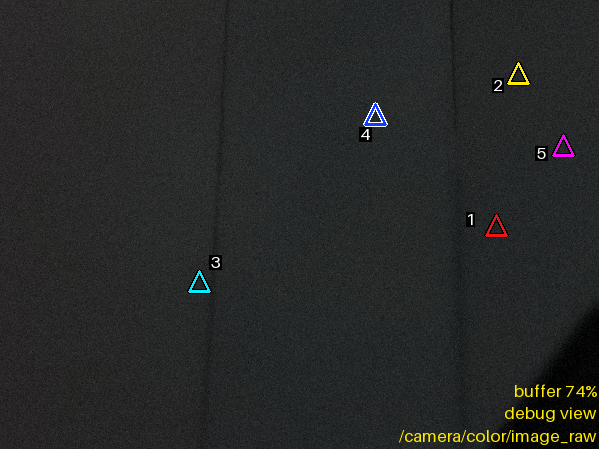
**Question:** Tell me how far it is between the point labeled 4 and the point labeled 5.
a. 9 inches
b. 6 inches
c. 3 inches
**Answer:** a

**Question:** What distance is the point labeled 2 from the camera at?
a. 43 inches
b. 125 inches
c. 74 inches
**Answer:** a

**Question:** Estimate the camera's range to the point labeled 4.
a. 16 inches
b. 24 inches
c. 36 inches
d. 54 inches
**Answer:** c

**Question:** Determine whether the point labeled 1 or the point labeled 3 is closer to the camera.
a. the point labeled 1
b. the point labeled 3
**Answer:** b

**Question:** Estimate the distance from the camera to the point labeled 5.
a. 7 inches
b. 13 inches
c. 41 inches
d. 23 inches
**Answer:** c

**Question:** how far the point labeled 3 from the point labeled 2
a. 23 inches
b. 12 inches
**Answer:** a

